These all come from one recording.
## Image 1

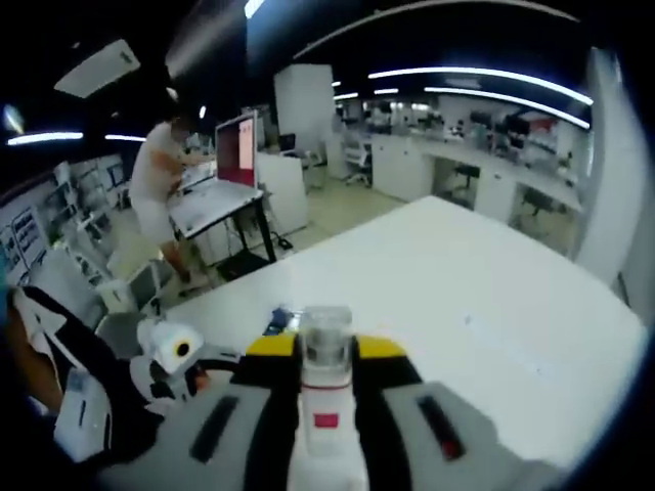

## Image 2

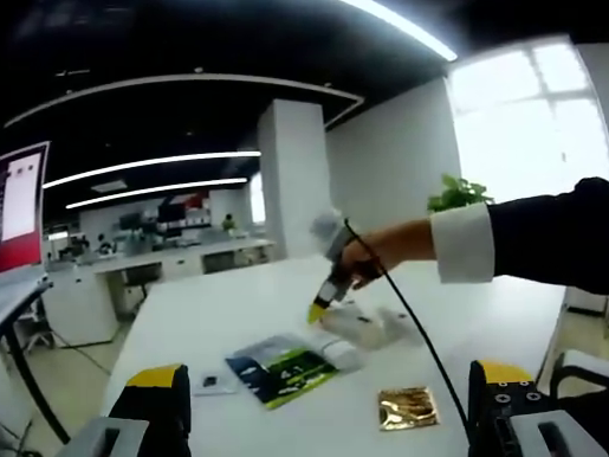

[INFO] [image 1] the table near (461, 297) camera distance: 43 cm.
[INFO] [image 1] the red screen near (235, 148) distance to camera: 61 cm.
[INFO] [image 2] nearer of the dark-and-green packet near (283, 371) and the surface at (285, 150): The dark-and-green packet near (283, 371).
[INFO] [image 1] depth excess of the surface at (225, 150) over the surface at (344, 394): 58 cm.
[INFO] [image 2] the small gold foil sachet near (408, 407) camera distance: 20 cm.
